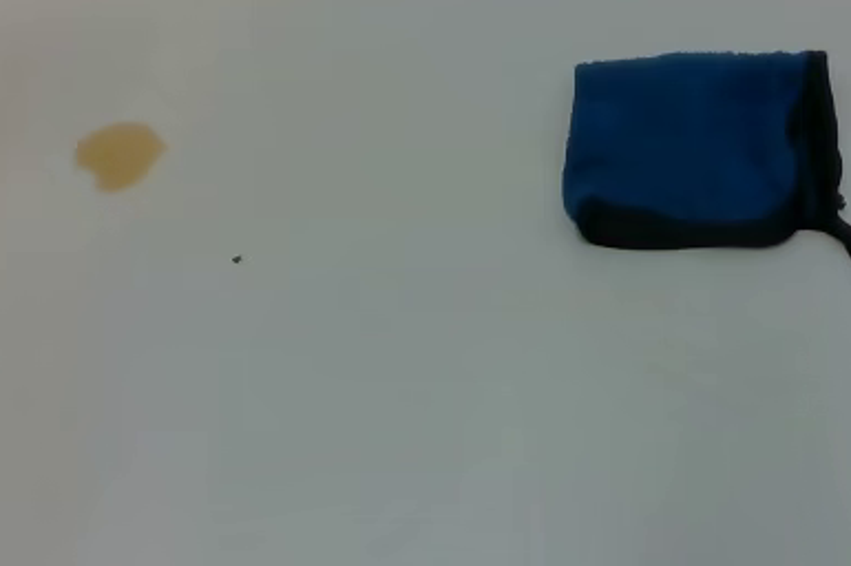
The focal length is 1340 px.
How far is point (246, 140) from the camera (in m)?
0.64
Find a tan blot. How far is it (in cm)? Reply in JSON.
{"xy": [120, 155], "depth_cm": 63.7}
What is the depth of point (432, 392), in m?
0.56
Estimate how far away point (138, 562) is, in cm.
52.2
